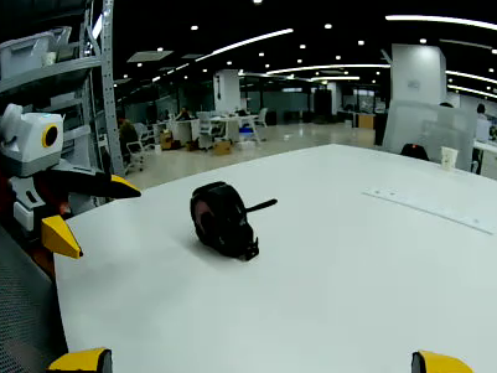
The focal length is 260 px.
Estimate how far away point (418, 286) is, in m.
0.257
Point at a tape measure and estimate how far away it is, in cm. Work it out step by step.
Position in the image: (223, 219)
Endpoints: (216, 251), (236, 191)
Size in pixels = √((236 - 216)² + (251 - 191)²) = 63 px
Physical size ≈ 8.5 cm
Depth = focal length × physical size / size in pixels = 260 × 8.5 / 63 = 35.1 cm
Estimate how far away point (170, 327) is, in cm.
22.8
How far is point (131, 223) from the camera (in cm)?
46.2
